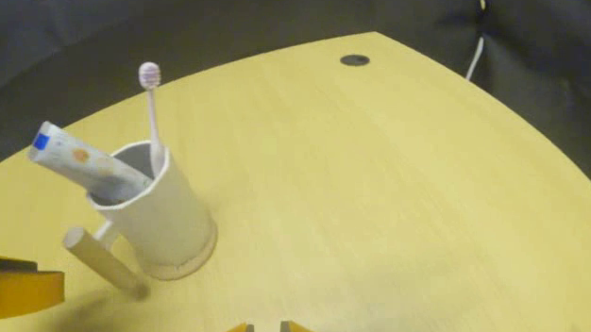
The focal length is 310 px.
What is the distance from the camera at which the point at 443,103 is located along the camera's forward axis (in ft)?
1.295

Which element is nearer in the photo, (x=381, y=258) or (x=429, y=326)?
(x=429, y=326)

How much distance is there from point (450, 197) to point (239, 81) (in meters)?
0.415

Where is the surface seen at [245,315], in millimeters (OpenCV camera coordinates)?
(-39, 140, 221)

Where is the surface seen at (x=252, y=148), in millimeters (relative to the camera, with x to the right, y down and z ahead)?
(-54, -26, 382)

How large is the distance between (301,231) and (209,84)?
0.398 meters

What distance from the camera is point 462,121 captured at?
360 millimetres

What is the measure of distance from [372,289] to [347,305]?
0.025 m

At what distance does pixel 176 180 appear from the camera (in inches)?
8.37

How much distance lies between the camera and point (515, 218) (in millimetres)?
242

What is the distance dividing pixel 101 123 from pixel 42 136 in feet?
1.516

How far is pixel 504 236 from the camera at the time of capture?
23.2 cm

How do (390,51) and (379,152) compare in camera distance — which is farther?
(390,51)

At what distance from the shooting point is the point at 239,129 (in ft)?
1.371

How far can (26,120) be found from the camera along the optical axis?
0.506 m

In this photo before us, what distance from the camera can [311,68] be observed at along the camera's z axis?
52.1 centimetres

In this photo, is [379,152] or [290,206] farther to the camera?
[379,152]

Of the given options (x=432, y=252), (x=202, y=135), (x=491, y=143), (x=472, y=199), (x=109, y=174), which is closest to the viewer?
(x=109, y=174)

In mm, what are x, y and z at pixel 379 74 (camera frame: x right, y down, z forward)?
(141, -174, 475)

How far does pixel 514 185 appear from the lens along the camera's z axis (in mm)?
271

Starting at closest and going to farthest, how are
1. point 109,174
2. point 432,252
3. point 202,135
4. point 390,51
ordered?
point 109,174, point 432,252, point 202,135, point 390,51

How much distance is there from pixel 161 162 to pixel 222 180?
143 mm

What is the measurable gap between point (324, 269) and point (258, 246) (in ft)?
0.223
